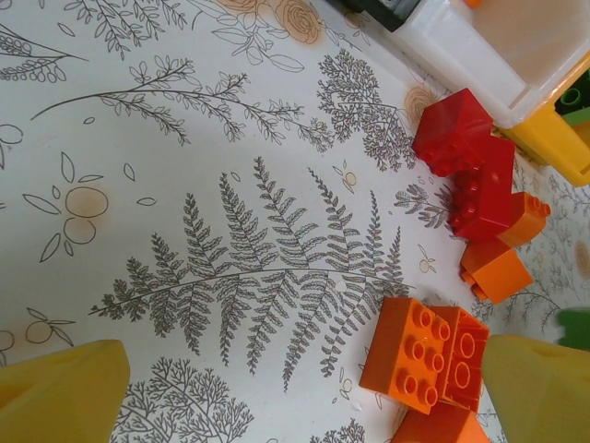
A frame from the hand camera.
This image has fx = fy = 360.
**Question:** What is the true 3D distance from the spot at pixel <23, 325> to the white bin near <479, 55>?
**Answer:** 0.260m

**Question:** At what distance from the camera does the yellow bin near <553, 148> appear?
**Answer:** 0.277m

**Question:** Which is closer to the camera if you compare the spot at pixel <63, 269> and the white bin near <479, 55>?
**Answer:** the spot at pixel <63, 269>

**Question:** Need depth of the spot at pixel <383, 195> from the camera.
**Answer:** 0.208m

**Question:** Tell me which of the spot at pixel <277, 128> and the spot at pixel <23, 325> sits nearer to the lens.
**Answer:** the spot at pixel <23, 325>

